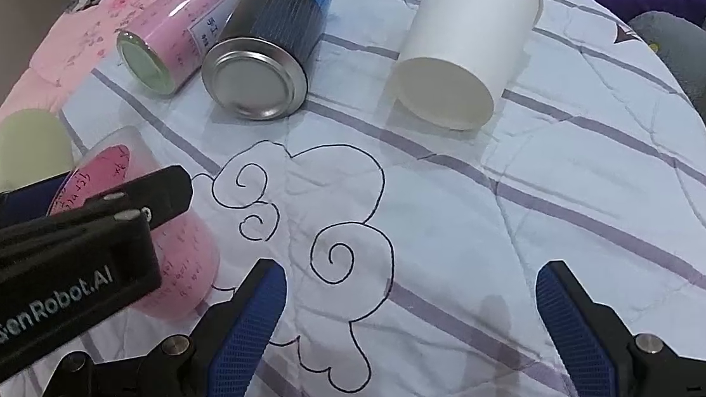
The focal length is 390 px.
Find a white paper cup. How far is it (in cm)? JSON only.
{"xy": [481, 6], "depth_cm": 17.9}
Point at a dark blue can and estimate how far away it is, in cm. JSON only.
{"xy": [255, 68], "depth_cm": 19.5}
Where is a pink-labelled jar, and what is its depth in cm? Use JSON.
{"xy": [167, 40], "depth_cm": 22.7}
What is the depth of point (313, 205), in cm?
18.4
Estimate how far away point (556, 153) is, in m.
0.187
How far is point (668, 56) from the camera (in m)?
0.533
